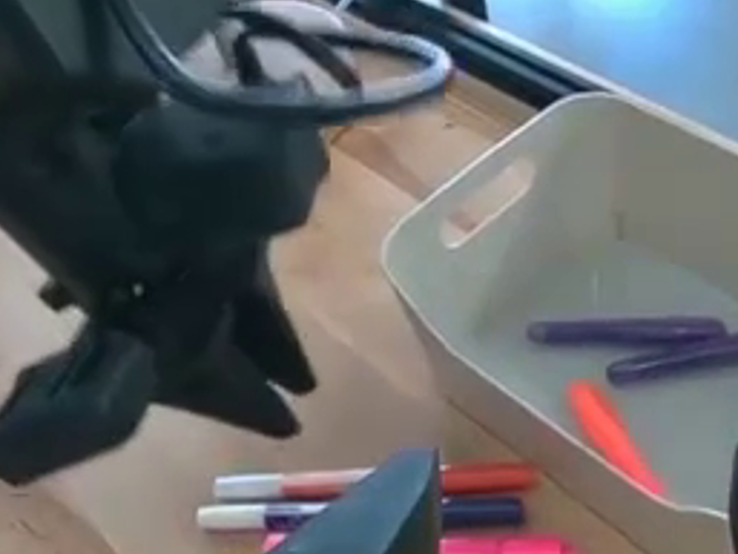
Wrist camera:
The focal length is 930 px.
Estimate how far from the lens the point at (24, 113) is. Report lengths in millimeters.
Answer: 277 mm.
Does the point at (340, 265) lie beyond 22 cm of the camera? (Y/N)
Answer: Y.
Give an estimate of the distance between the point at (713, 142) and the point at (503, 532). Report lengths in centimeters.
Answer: 18.0 cm.
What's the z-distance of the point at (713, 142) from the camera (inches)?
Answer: 14.5 in.
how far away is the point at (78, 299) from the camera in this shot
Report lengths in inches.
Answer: 13.1 in.
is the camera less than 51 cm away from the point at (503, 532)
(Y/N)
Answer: Y.
